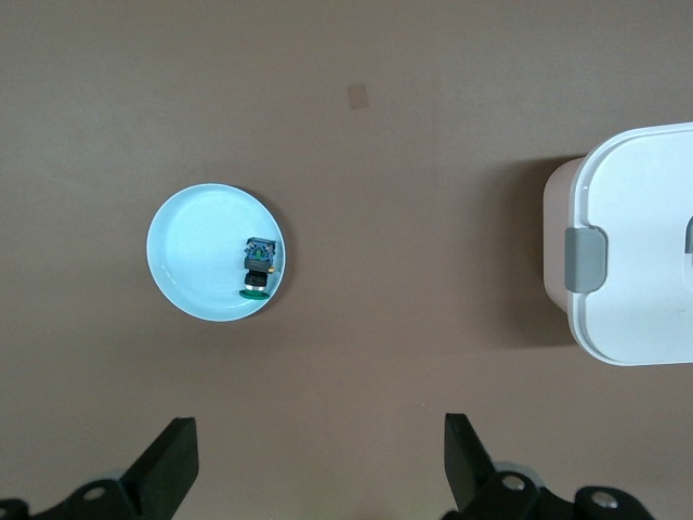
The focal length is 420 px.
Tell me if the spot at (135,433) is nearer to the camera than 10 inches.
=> No.
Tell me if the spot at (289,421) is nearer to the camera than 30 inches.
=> Yes.
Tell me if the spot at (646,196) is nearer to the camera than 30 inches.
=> Yes.
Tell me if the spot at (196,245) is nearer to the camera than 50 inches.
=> Yes.
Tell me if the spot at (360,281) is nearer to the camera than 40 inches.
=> Yes.
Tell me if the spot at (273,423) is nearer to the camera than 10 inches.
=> No.
